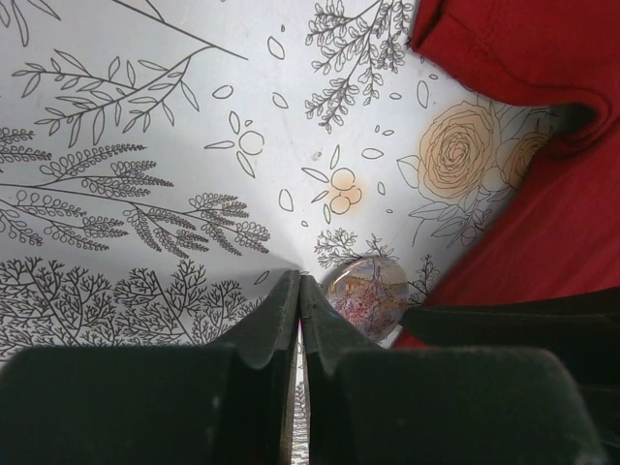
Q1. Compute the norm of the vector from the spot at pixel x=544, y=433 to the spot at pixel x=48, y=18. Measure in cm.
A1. The distance is about 12.6 cm.

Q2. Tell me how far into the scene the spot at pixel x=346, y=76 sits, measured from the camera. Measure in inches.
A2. It's about 4.9 in away.

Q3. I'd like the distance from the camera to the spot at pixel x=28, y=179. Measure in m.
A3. Its depth is about 0.107 m.

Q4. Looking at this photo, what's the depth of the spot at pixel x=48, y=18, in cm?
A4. Estimated at 9.4 cm.

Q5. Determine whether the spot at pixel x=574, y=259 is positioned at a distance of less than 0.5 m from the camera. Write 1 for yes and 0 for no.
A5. 1

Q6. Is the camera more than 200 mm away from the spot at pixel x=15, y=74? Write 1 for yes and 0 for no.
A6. 0

